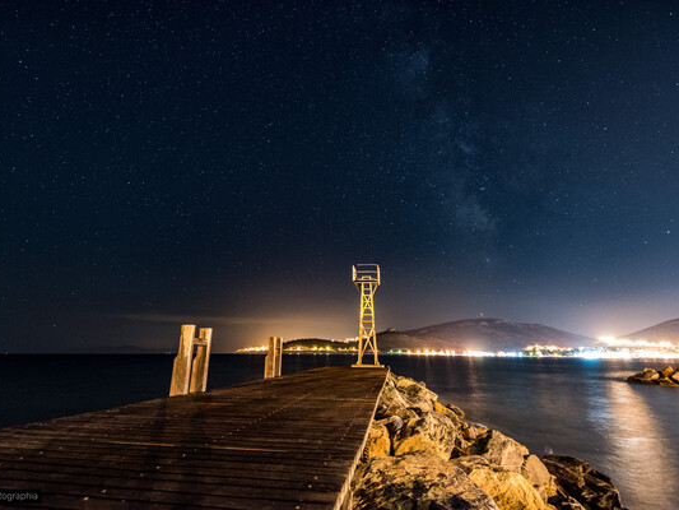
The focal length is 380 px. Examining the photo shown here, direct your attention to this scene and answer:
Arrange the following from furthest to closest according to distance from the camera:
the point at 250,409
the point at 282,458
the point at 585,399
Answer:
the point at 585,399
the point at 250,409
the point at 282,458

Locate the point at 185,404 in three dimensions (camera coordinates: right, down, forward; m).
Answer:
(-3.10, 3.03, 7.56)

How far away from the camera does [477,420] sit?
83.7 feet

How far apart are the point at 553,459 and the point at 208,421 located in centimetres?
1110

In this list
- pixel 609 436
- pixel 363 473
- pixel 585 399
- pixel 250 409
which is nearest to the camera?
pixel 363 473

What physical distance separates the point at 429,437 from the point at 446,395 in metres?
35.0

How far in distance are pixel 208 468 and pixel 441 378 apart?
6588 cm

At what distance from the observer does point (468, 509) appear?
3787 millimetres

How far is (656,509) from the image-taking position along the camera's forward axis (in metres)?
11.8

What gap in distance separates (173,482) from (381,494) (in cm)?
229

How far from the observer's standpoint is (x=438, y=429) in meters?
8.17

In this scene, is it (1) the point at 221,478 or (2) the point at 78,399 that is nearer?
(1) the point at 221,478

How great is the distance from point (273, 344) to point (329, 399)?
852 cm

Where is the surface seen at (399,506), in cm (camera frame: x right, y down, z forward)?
(62, 266, 403)

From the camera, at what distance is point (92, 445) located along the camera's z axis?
4.28 m

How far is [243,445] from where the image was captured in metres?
4.38

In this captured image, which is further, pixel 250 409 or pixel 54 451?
pixel 250 409

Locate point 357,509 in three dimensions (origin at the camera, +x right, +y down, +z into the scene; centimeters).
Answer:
(19, 278, 415)

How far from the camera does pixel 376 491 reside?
4.34 m

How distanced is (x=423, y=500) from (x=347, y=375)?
1328cm

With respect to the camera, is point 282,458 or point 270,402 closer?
point 282,458

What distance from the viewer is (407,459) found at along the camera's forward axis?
17.0 ft

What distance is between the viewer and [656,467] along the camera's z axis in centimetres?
1594
